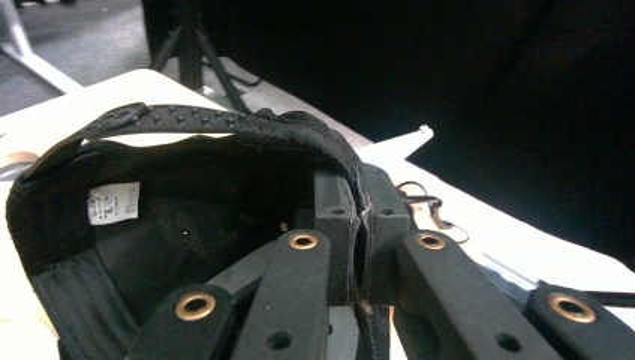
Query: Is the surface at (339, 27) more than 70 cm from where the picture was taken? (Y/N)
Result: Y
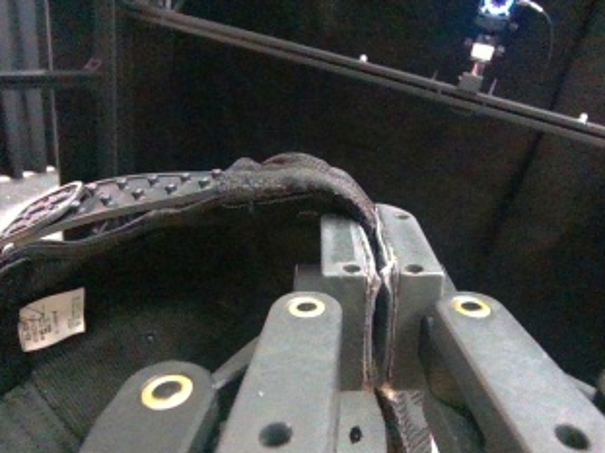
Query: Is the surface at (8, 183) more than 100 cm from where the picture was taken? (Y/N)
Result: Y
